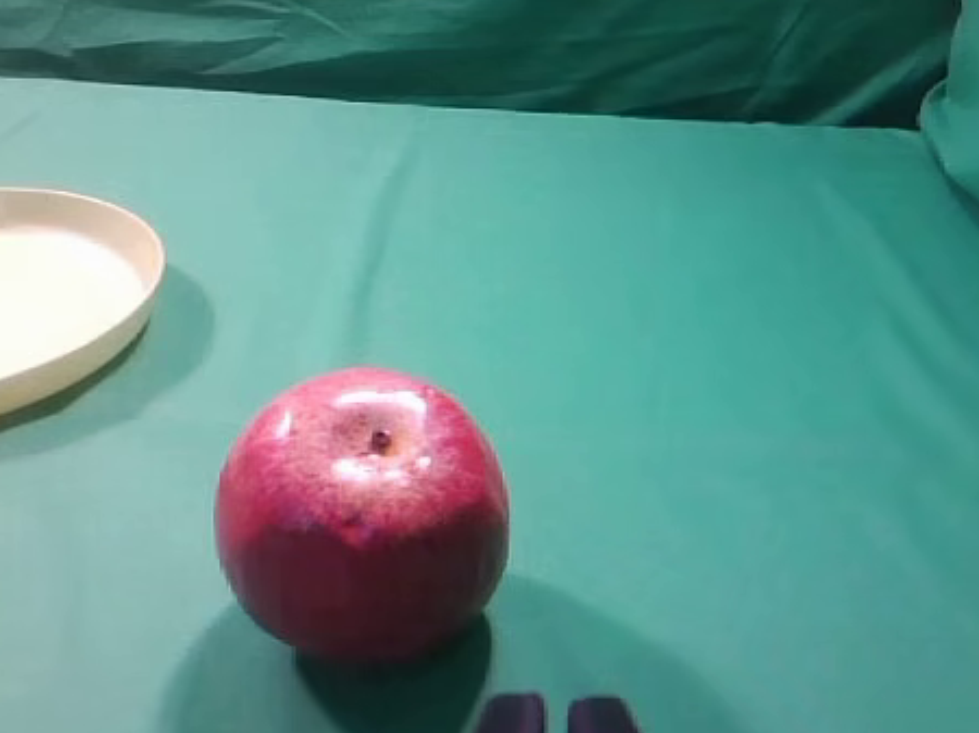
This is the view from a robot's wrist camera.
1. How broad is the apple in centimeters? Format: JSON
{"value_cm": 7.6}
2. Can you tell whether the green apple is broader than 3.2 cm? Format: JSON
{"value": null}
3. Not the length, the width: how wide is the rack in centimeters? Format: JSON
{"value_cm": null}
